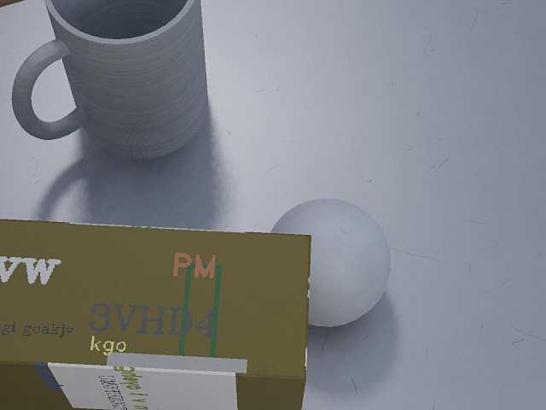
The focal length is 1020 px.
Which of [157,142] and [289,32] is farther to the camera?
[289,32]

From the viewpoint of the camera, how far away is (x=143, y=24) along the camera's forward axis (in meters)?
0.601

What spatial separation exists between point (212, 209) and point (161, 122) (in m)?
0.058

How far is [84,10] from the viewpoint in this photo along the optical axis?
0.567 metres

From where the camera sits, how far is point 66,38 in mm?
504

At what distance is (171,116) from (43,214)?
0.093 m

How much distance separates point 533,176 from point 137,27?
24.9 cm

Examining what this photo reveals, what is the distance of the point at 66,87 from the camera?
614mm

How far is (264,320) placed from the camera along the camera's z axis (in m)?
0.335

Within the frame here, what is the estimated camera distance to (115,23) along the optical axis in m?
0.595

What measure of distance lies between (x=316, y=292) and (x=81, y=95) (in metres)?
0.170

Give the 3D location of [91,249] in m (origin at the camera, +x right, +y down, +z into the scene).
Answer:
(-0.062, 0.015, 0.346)

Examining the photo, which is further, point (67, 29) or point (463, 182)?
point (463, 182)

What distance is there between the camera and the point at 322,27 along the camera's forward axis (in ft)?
2.089

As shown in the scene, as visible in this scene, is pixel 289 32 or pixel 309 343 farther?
pixel 289 32

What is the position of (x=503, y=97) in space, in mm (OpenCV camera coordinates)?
(140, -65, 616)

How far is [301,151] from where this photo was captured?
59.7 cm
